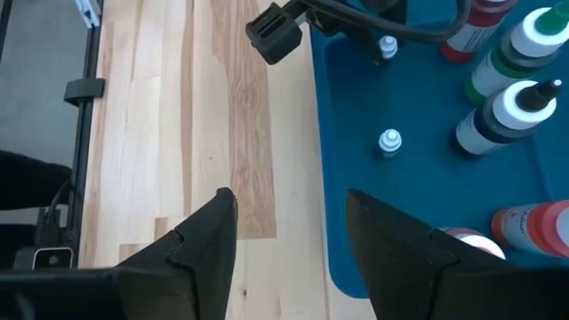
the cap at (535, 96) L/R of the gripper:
Right.
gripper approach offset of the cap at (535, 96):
7.9 cm.
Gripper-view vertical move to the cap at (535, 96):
Up.
